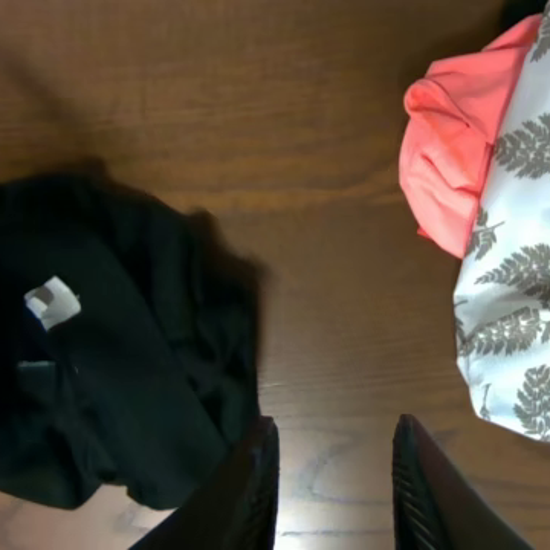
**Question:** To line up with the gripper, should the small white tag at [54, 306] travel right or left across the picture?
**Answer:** Right.

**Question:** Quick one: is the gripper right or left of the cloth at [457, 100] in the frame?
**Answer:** Left.

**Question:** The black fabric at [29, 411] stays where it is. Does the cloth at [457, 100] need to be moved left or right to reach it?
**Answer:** Left.

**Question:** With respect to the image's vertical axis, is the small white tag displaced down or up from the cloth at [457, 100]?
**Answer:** Down.

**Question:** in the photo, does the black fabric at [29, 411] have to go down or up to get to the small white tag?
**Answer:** Up.

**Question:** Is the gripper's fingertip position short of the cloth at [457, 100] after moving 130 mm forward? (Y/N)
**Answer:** Y.

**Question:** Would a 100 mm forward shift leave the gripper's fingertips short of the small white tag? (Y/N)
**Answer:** Y.

